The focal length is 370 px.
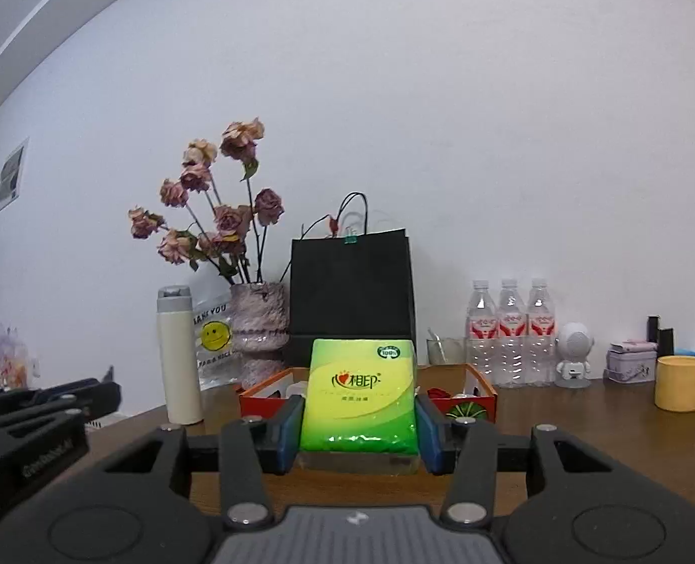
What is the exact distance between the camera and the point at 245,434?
0.085 meters

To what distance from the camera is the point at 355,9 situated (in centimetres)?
85.9

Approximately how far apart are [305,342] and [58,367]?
46.94 inches

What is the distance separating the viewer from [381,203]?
828mm

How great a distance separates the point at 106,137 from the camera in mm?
1098

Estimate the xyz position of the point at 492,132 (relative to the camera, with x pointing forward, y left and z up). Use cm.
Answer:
(76.4, -32.8, 35.1)

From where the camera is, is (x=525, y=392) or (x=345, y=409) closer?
(x=345, y=409)

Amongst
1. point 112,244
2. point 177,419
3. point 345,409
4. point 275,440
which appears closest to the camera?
point 275,440

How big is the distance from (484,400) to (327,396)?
12.87 inches

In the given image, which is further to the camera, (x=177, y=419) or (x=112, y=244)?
(x=112, y=244)

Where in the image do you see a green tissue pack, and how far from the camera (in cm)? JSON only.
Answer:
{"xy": [362, 395], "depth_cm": 13.1}

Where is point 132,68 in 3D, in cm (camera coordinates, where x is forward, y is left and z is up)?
(107.9, 81.6, 83.3)

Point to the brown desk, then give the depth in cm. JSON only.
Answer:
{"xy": [625, 432], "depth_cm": 36.7}

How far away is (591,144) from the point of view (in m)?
0.697

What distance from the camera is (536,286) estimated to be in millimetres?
705

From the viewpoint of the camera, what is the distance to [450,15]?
31.14 inches

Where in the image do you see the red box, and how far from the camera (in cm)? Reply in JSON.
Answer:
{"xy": [473, 402], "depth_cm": 39.9}

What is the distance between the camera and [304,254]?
0.767m

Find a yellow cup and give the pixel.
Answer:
(680,383)

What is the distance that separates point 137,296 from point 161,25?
104.6cm

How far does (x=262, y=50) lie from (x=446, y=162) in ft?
2.108
